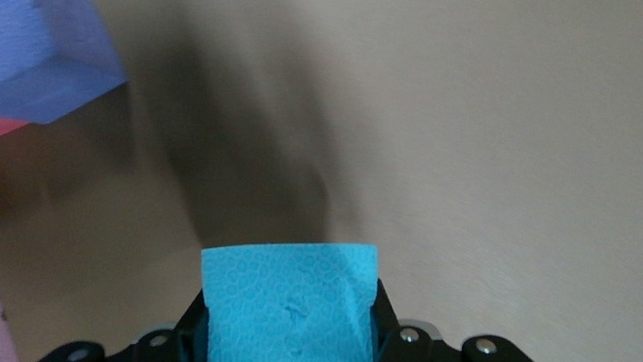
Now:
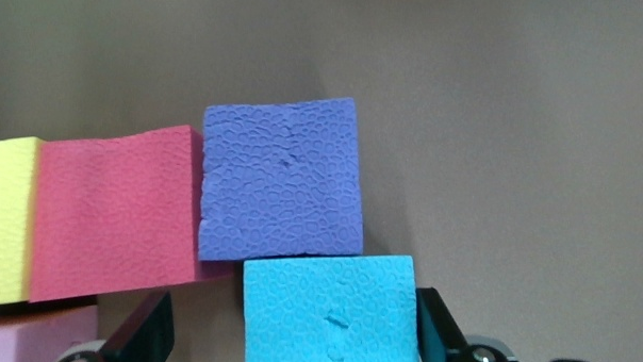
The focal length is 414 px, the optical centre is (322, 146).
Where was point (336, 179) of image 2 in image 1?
[17, 6]
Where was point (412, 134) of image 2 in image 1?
out of view
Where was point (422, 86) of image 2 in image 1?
out of view
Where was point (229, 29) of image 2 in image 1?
out of view
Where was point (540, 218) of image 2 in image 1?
[250, 9]
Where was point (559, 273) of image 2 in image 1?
[270, 47]
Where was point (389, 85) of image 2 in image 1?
out of view
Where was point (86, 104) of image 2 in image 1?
out of view
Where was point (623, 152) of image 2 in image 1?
out of view
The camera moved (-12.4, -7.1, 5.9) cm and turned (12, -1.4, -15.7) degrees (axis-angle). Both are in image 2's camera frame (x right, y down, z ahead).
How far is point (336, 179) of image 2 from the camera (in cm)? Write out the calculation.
In image 1: (17, 6)
Lens distortion: small
Corrected for the turn = (17, 6) rotated by (-12, 1.4, 15.7) degrees = (85, 29)
Disparity in x = 85 - 336 = -251 px
Pixels from centre = 85 - 322 = -237 px
Depth = (focal length * move right - pixels from centre * move ahead) / disparity = (414 * (-12.4) - (-237) * 5.9) / (-251) = (-5133.6 - (-1398.3)) / (-251) = -3735.3 / (-251) = 14.9 cm
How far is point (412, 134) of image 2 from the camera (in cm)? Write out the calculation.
In image 1: out of view, so can't triangulate
Depth ~ 21.1 cm
